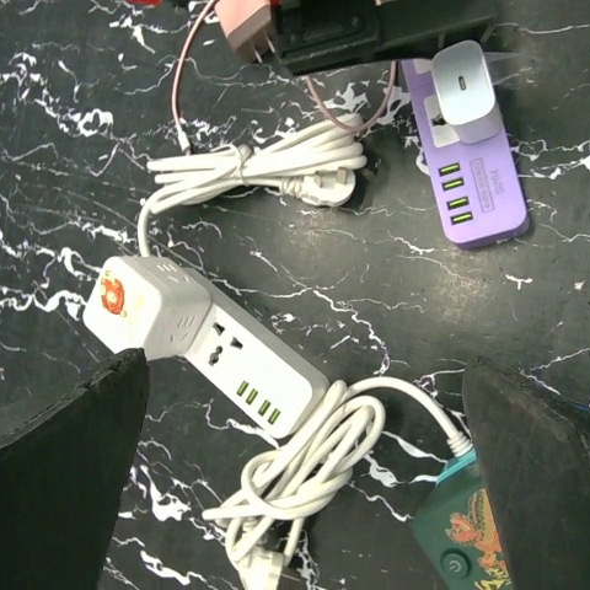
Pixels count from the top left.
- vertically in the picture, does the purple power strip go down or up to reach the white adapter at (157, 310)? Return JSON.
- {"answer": "down"}
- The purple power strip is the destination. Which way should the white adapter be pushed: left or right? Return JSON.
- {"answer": "right"}
